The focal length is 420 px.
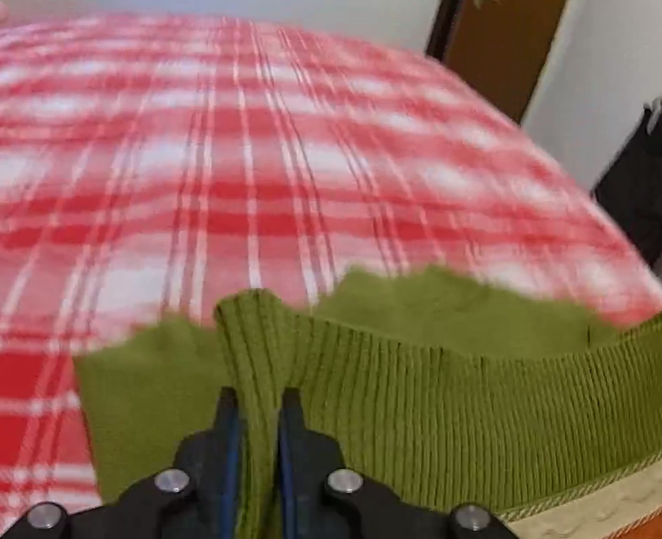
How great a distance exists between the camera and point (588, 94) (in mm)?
2016

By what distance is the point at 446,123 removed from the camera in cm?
67.4

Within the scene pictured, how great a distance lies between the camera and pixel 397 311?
285 mm

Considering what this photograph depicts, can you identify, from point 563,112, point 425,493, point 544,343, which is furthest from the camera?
point 563,112

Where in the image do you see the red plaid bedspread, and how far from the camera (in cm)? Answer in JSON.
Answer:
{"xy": [66, 171], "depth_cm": 32.4}

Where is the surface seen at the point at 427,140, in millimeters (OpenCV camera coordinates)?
(145, -188, 583)

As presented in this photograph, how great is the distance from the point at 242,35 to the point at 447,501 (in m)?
1.03

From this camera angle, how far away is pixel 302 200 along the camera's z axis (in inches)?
14.32

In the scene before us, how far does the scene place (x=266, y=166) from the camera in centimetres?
38.9

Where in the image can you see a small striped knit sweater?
[508, 396]

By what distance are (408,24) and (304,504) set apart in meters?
2.43

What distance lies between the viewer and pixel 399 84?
783 mm

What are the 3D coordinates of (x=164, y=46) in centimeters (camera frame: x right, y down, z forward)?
(-30.8, -44.8, 69.0)

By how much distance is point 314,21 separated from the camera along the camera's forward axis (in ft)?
6.16

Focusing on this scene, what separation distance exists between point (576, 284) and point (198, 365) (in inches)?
16.06

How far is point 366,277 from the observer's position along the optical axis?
0.31 meters

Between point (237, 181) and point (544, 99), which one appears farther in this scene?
point (544, 99)

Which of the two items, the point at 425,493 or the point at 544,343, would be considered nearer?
the point at 425,493

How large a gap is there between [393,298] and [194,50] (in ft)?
2.22
